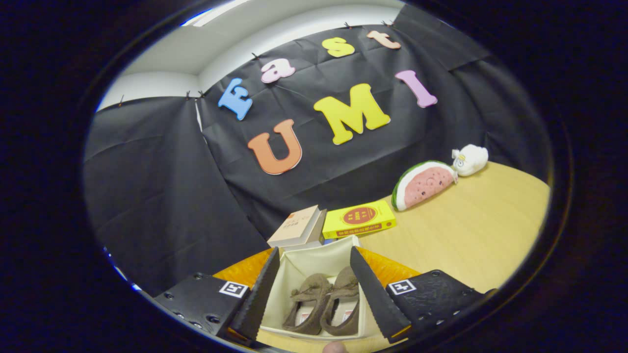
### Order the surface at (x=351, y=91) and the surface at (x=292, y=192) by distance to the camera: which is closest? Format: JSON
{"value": "surface at (x=351, y=91)"}

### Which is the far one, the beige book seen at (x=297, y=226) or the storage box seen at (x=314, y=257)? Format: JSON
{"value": "beige book"}

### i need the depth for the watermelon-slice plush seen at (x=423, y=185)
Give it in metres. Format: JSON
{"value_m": 0.515}

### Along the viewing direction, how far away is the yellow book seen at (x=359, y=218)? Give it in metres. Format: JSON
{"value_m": 0.572}

